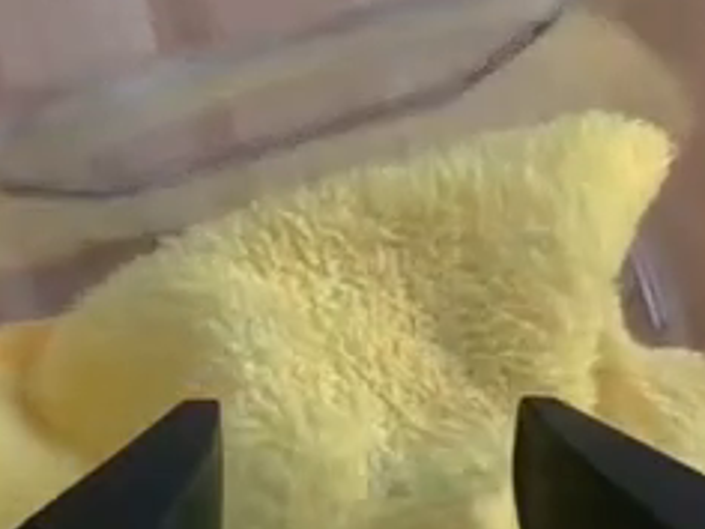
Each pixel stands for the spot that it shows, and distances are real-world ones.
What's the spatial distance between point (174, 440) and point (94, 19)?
0.15 metres

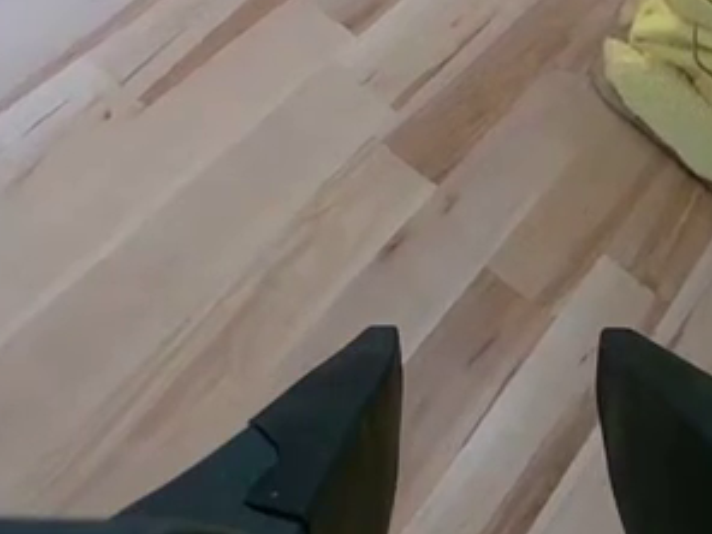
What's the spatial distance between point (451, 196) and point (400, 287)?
0.06 metres

